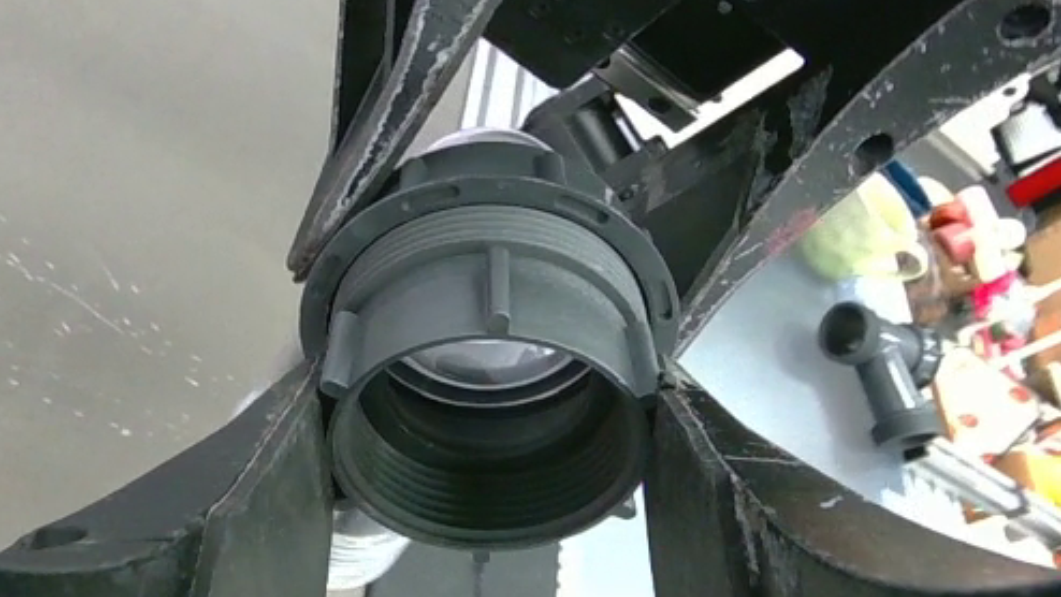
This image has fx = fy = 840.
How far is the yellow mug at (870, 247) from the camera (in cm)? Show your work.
Physical size ≈ 9.1 cm
Edge pixels: (835, 277), (909, 215)
Size in the image = sqrt((909 - 835)^2 + (277 - 215)^2) = 97 px
Depth = focal length * physical size / size in the image = 840 * 9.1 / 97 = 78.8 cm
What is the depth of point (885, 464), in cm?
75.0
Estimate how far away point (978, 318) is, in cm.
307.6
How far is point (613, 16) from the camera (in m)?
0.184
